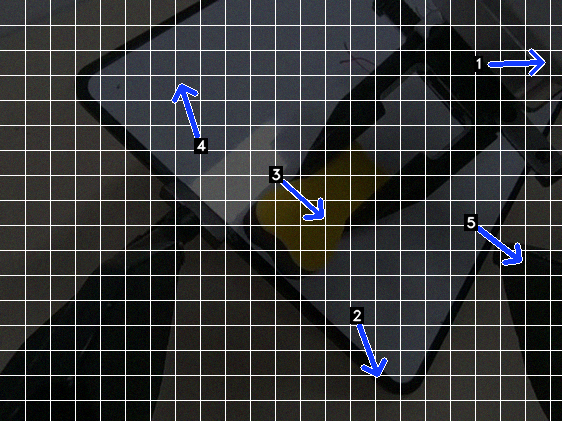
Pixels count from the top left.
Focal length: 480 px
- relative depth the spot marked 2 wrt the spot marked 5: 10.2 cm
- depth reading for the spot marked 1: 12.4 cm
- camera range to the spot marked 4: 20.6 cm
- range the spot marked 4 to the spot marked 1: 14.0 cm
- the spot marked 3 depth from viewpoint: 19.6 cm
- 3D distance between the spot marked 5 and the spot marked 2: 11.7 cm
